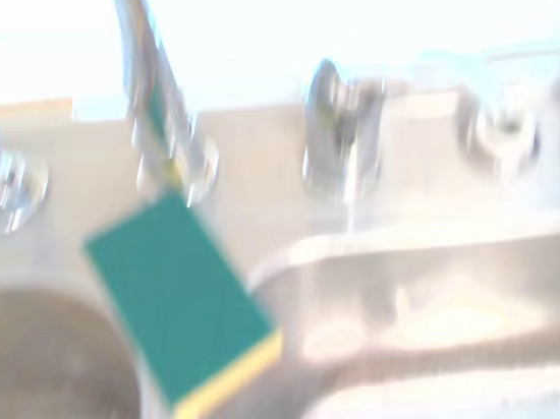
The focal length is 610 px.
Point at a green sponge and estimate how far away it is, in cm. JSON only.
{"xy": [204, 338], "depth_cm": 28.9}
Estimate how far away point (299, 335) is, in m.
0.343
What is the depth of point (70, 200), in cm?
37.1
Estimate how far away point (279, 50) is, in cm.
54.8
